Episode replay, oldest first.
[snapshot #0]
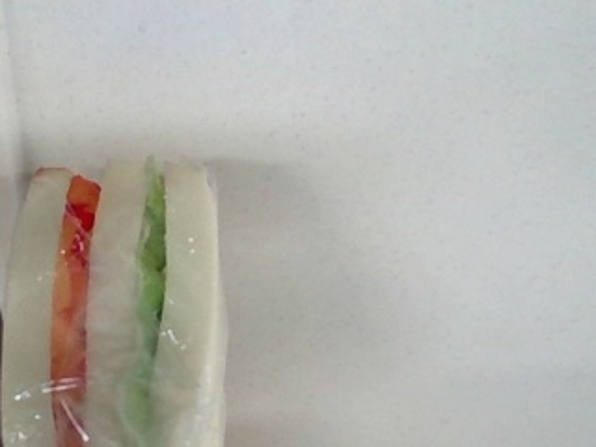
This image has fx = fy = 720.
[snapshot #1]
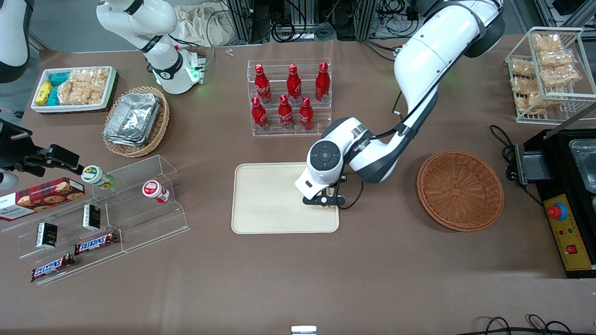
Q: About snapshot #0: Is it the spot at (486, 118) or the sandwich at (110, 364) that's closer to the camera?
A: the sandwich at (110, 364)
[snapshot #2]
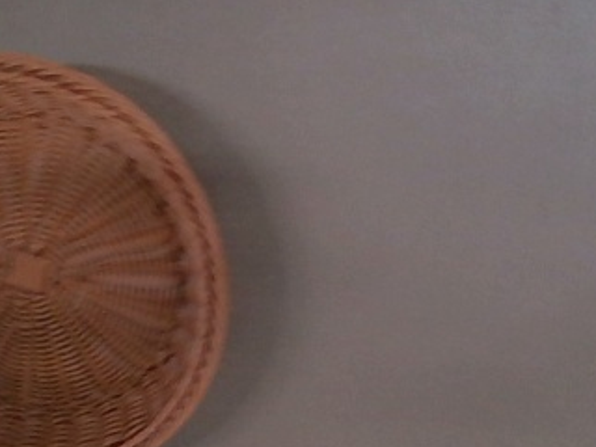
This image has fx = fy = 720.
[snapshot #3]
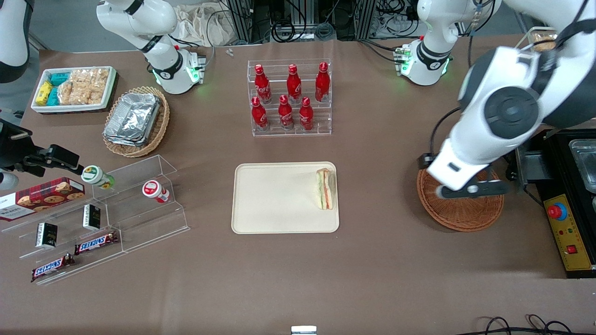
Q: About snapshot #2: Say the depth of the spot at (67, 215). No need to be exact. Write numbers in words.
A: forty-nine centimetres
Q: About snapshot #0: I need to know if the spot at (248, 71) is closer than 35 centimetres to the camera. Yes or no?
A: yes
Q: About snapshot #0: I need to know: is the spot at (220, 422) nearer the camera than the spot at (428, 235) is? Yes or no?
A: yes
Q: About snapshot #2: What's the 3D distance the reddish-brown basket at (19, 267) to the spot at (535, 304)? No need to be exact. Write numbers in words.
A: thirty-six centimetres
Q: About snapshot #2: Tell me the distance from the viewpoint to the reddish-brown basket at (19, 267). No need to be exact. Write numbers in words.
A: fifty centimetres
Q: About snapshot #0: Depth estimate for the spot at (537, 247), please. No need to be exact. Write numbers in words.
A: twenty-three centimetres
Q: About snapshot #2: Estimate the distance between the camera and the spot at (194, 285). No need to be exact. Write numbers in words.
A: forty-seven centimetres
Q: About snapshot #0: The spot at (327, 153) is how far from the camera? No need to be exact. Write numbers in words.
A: twenty-two centimetres
